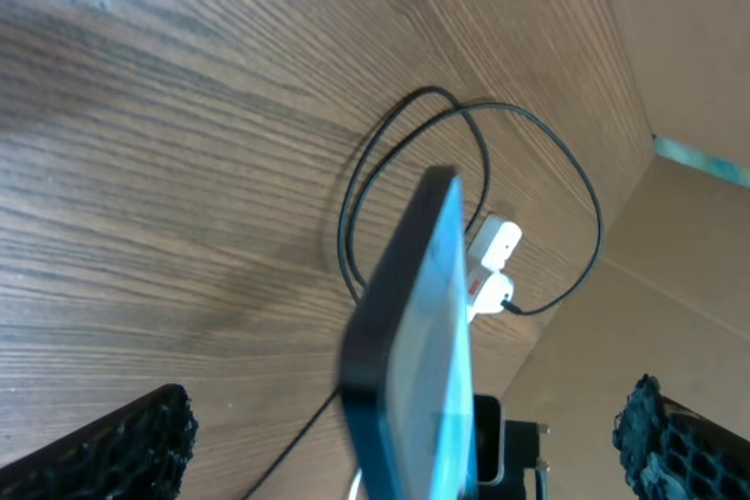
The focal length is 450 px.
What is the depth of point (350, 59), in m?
0.308
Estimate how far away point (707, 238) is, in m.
0.746
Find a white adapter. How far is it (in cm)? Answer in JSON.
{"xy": [489, 284], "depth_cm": 50.2}
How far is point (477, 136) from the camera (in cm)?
44.3
